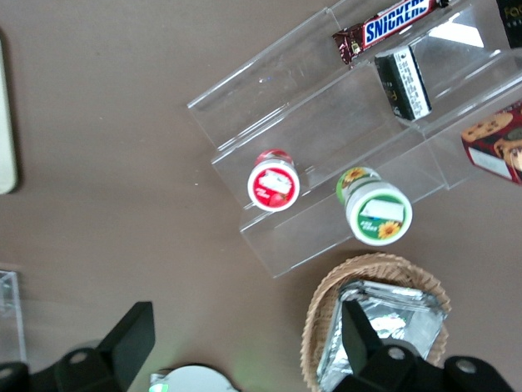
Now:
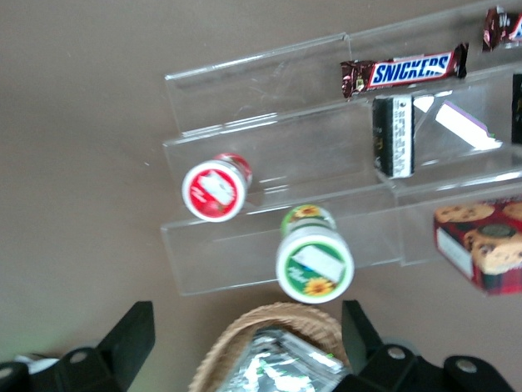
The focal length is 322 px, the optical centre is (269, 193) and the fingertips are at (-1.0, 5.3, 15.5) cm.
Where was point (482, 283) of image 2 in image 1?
[521, 180]
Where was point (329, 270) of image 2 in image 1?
[392, 214]
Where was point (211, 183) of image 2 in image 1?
[269, 180]
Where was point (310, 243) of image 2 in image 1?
[370, 198]
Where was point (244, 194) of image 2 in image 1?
[298, 179]
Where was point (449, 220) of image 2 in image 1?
[477, 138]
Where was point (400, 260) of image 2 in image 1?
[445, 185]
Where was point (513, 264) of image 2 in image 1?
out of view
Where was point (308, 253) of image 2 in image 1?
[371, 207]
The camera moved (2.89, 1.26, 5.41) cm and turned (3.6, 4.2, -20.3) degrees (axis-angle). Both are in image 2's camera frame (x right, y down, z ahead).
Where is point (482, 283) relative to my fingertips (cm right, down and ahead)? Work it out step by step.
Match in image 1: (521, 180)
Lens distortion: small
With the camera's turn undone = (521, 180) rotated by (-3.6, -4.2, 20.3) degrees = (473, 280)
Parallax in x = 473 - 482 = -9 px, too small to triangulate
Depth by eye ≈ 23.2 cm
Right of the camera ≈ 15.6 cm
Down from the camera ≈ 6.6 cm
Offset = (right, down, depth) - fingertips = (15.6, 6.6, 23.2) - (-1.0, 5.3, 15.5) = (16.6, 1.3, 7.7) cm
Between the fingers? no
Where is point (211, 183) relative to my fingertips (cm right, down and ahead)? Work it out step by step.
Match in image 1: (269, 180)
Lens distortion: small
With the camera's turn undone = (269, 180) rotated by (-3.6, -4.2, 20.3) degrees = (247, 196)
Parallax in x = 247 - 211 = 36 px
Pixels from centre = 247 - 269 = -22 px
Depth = (focal length × move right - pixels from centre × move ahead) / parallax = (322 × 2.89 - (-22) × 5.41) / 36 = (930.58 - (-119.02)) / 36 = 1049.6 / 36 = 29.2 cm
Right of the camera = (x - centre x) × depth / focal length = (211 - 269) × 29.2 / 322 = -5.3 cm
Down from the camera = (y - centre y) × depth / focal length = (183 - 193) × 29.2 / 322 = -0.9 cm
Offset = (right, down, depth) - fingertips = (-5.3, -0.9, 29.2) - (-1.0, 5.3, 15.5) = (-4.3, -6.2, 13.7) cm
Between the fingers? no
